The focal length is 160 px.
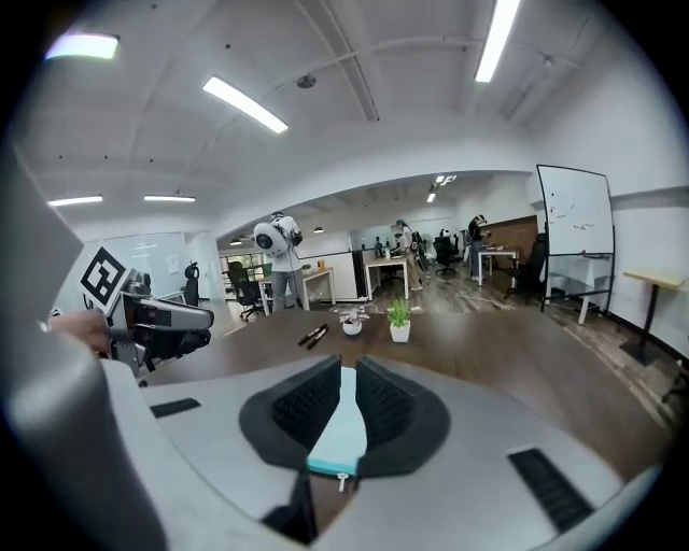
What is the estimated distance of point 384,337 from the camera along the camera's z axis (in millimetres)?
471

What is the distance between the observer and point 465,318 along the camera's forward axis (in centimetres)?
48.4

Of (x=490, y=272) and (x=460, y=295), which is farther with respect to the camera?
(x=490, y=272)

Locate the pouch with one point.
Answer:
(339, 431)

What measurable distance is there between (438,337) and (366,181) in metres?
2.787

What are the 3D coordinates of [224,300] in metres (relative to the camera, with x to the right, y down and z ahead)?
(-4.011, 0.779, 4.439)

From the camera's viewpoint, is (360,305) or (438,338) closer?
(438,338)

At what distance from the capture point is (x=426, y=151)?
2121 millimetres

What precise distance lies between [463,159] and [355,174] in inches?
71.81

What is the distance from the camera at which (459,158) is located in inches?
77.65

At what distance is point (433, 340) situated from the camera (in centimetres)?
40.7

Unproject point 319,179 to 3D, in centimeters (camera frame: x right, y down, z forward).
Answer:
(-57.8, -185.4, 279.8)

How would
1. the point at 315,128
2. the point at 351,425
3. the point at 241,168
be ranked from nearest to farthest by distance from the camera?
1. the point at 351,425
2. the point at 315,128
3. the point at 241,168

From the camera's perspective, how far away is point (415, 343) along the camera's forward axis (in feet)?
1.355

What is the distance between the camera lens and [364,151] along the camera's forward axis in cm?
244.1

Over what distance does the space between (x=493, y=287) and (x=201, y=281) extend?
24.546ft

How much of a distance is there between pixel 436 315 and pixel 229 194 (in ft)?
17.377

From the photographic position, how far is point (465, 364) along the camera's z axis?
291mm
